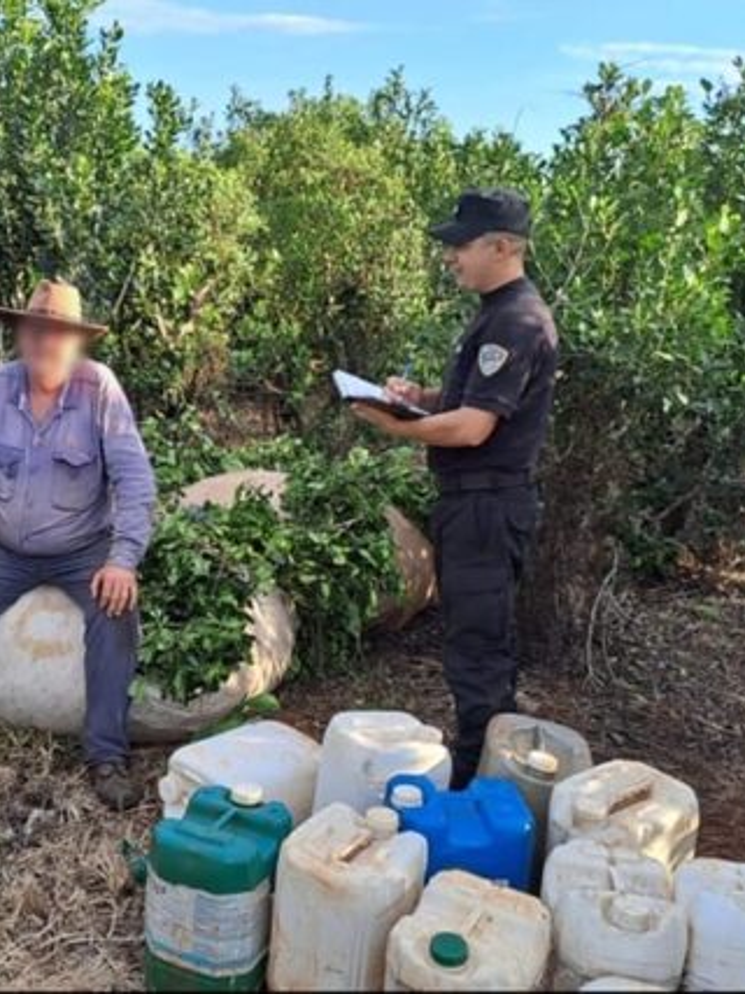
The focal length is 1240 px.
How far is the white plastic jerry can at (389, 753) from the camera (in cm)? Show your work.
Edge pixels: (318, 762), (451, 762)
Actual size ≈ 37.2 cm
Size in pixels = 451 − 318 = 133 px
Depth = focal length × actual size ÷ size in pixels = 1240 × 37.2 ÷ 133 = 346.8 cm
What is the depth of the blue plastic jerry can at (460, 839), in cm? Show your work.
Edge pixels: (400, 828), (536, 828)
Actual size ≈ 34.0 cm
Size in pixels = 536 − 400 = 136 px
Depth = focal length × actual size ÷ size in pixels = 1240 × 34.0 ÷ 136 = 310.0 cm
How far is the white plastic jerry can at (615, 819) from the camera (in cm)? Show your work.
Edge pixels: (548, 814), (700, 814)
Actual size ≈ 39.3 cm
Size in pixels = 700 − 548 = 152 px
Depth = focal length × actual size ÷ size in pixels = 1240 × 39.3 ÷ 152 = 320.6 cm
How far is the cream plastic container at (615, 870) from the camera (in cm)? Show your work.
Edge pixels: (541, 881), (672, 869)
Actual size ≈ 30.3 cm
Size in pixels = √((672 − 541)² + (881 − 869)²) = 132 px
Depth = focal length × actual size ÷ size in pixels = 1240 × 30.3 ÷ 132 = 284.6 cm
